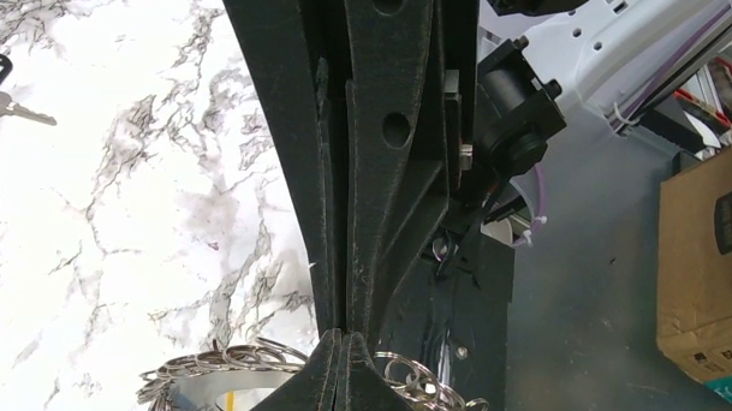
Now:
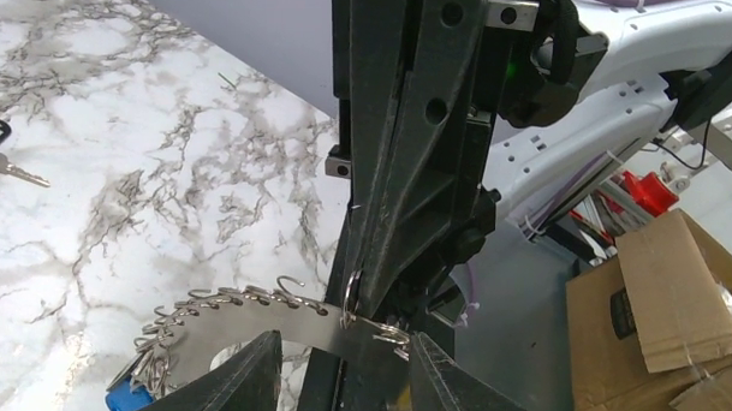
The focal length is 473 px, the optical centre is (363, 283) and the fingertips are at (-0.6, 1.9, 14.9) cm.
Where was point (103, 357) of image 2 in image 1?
[123, 305]
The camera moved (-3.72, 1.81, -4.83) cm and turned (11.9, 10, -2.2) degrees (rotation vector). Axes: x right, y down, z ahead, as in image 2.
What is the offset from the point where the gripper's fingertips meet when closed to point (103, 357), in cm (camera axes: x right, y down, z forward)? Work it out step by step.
In image 1: (123, 305)
Lens distortion: small
Without the rotation = (123, 305) rotated by (-11.9, -10, 2.2) degrees = (-6, 402)
Disparity in x = -6 − 103 = -109 px
Pixels from centre = -6 − 363 = -369 px
Depth = (focal length × move right − pixels from centre × move ahead) ÷ disparity = (473 × (-3.72) − (-369) × (-4.83)) ÷ (-109) = (-1759.56 − 1782.27) ÷ (-109) = -3541.83 ÷ (-109) = 32.5 cm
Right of the camera ≈ -18.1 cm
Down from the camera ≈ 5.2 cm
From the fingertips = (right, down, depth) − fingertips = (-18.1, 5.2, 32.5) − (-0.6, 1.9, 14.9) = (-17.5, 3.3, 17.6) cm
Is that point where the fingertips would close? no
